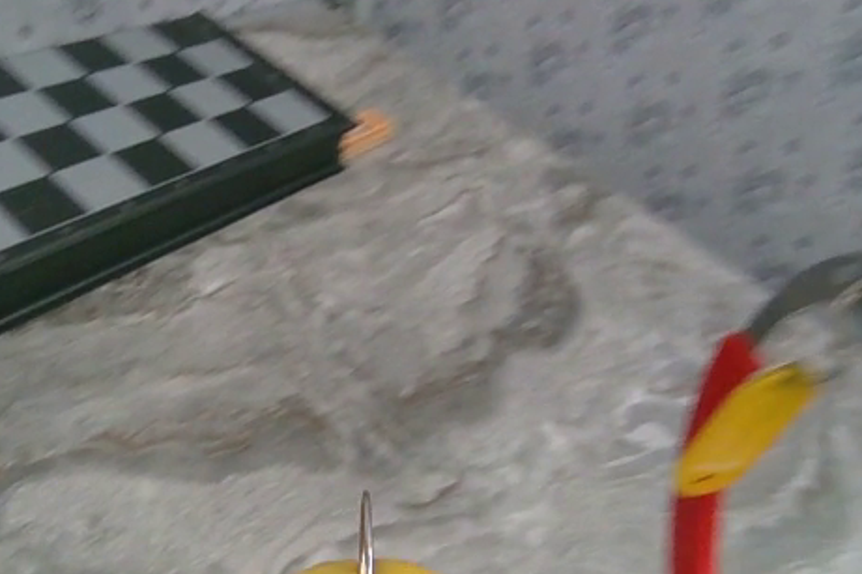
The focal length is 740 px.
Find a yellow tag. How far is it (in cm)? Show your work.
Pixel: (760, 410)
Edge pixels: (678, 493), (803, 369)
Size in the image = sqrt((803 - 678)^2 + (493 - 369)^2) = 176 px
Physical size: about 4.6 cm
Depth = focal length * physical size / size in the image = 740 * 4.6 / 176 = 19.3 cm
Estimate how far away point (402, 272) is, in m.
0.508
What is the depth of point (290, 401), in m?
0.412
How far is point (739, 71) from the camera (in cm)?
61.6
